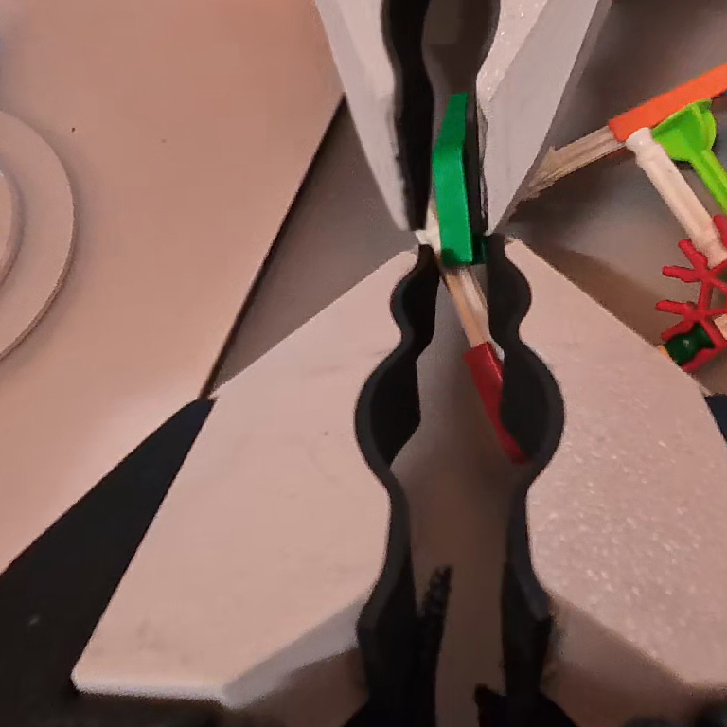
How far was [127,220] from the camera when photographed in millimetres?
202

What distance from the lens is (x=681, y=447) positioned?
8.3 cm

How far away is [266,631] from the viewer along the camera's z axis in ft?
0.229

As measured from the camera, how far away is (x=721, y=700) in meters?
0.060

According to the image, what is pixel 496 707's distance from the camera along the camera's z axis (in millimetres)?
158

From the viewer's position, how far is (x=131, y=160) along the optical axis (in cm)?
20.8
